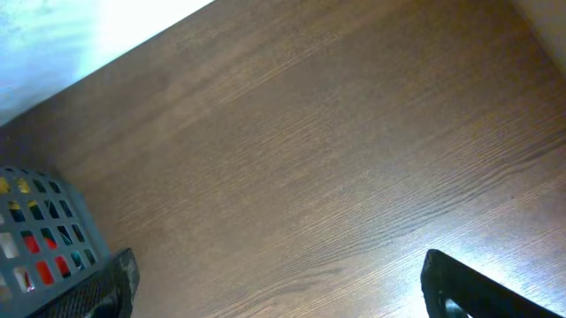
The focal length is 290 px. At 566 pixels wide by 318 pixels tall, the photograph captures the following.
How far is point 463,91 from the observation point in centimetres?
37.4

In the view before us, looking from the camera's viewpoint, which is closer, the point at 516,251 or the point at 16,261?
the point at 16,261

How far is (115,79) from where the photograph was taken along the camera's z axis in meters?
0.427

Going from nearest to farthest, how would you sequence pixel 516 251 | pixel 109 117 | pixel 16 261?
pixel 16 261 → pixel 516 251 → pixel 109 117

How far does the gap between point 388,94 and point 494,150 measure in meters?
0.151

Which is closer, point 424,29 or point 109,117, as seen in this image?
point 424,29

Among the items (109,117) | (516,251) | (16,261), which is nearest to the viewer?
(16,261)

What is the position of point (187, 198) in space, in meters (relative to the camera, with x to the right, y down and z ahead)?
(-0.129, 0.057, 0.401)

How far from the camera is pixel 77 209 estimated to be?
403mm

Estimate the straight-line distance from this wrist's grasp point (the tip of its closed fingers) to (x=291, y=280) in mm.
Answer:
310

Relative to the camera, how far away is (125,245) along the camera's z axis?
40.5 cm

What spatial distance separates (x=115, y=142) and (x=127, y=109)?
5.3cm

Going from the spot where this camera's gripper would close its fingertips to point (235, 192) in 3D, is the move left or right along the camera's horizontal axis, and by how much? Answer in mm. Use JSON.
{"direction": "left", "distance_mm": 61}

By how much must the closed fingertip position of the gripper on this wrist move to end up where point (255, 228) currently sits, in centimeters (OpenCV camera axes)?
(-3.4, 6.0, 29.3)

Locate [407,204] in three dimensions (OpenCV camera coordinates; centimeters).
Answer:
(16.4, 6.0, 37.0)

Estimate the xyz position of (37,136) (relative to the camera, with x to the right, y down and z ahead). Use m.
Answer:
(-0.370, -0.033, 0.433)

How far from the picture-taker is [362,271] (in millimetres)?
369

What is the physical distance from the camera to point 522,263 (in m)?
0.351

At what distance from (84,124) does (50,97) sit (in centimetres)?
7.2

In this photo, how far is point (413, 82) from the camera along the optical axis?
1.252 feet

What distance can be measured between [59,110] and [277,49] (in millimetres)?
342

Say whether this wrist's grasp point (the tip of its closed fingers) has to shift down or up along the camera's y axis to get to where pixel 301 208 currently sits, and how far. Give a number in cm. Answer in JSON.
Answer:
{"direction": "down", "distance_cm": 3.3}

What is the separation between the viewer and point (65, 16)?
0.325 metres

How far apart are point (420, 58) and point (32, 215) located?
20.15 inches

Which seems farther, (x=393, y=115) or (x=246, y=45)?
(x=246, y=45)

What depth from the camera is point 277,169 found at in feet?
1.283

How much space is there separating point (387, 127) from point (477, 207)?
0.150 metres
